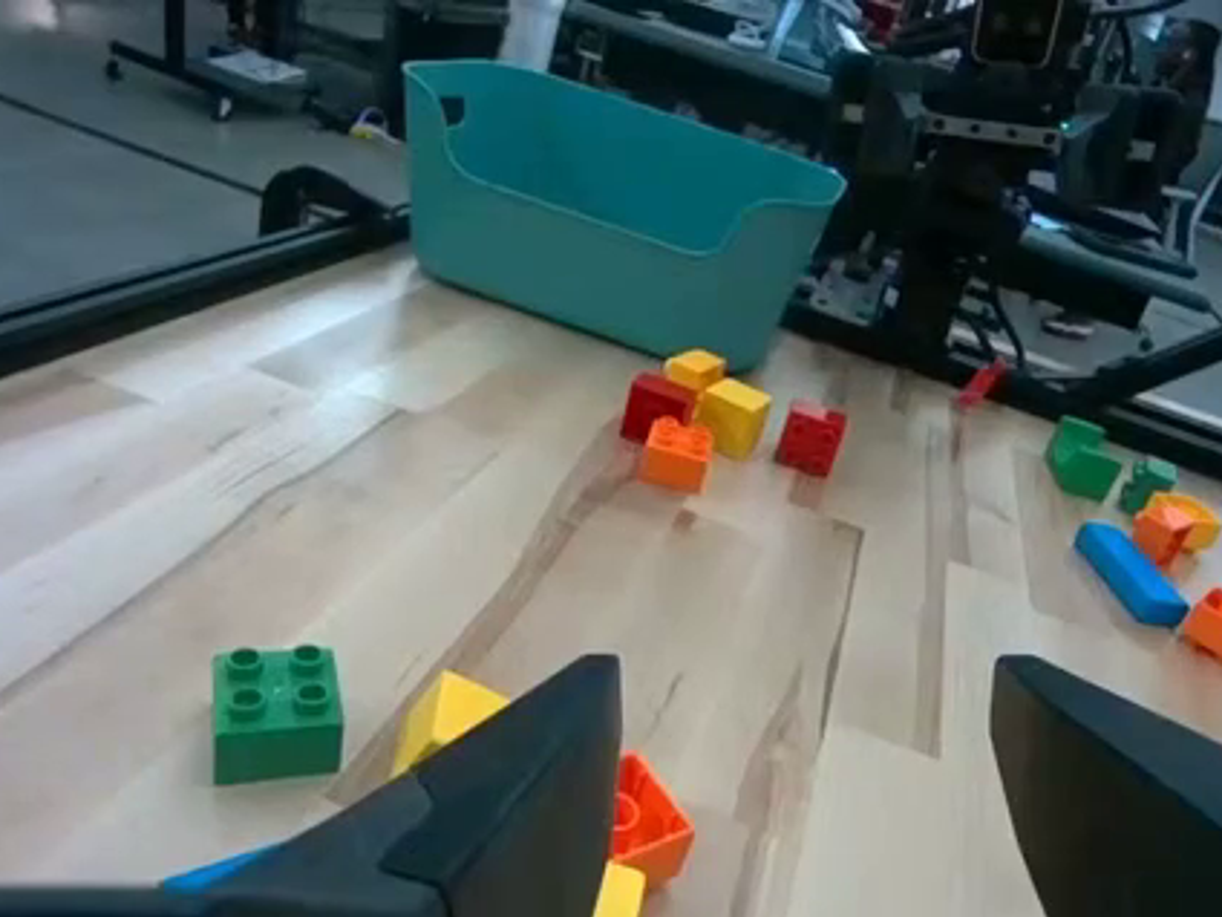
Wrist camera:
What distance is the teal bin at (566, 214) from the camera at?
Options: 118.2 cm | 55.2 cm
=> 55.2 cm
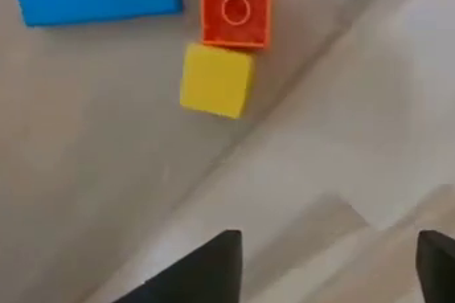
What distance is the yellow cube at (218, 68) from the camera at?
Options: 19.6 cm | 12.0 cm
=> 19.6 cm
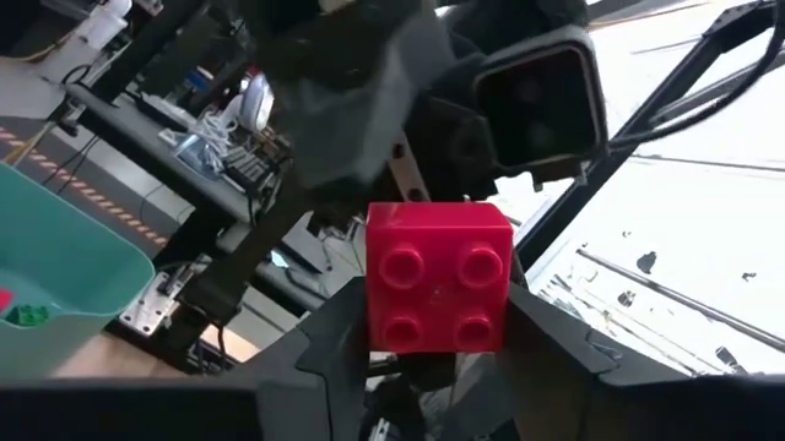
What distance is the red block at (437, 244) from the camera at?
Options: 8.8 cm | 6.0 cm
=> 8.8 cm
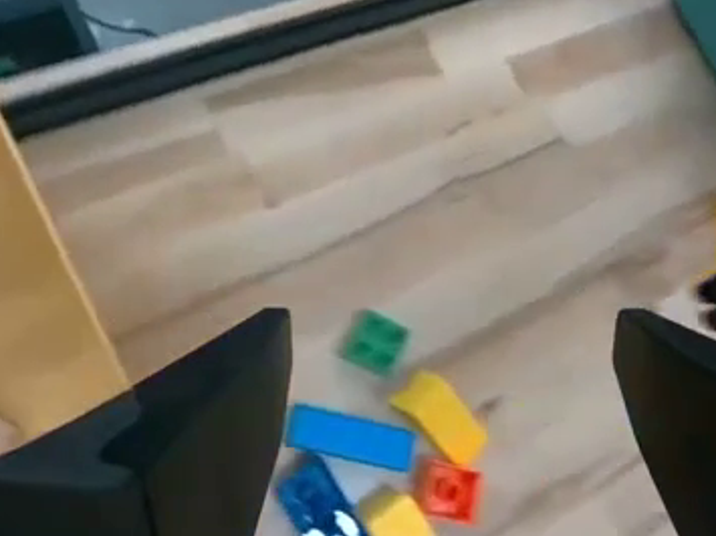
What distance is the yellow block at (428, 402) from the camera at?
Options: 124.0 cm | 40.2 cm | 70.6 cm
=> 40.2 cm
